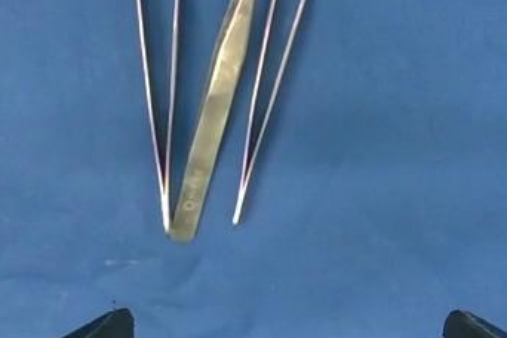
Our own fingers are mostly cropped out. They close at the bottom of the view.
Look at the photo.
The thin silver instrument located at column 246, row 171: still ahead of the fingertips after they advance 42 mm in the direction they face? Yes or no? yes
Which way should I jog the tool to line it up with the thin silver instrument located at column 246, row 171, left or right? left
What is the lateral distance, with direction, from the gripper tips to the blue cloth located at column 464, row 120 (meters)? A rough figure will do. 0.06 m right
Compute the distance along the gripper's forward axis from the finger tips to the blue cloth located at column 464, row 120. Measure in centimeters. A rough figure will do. 9 cm
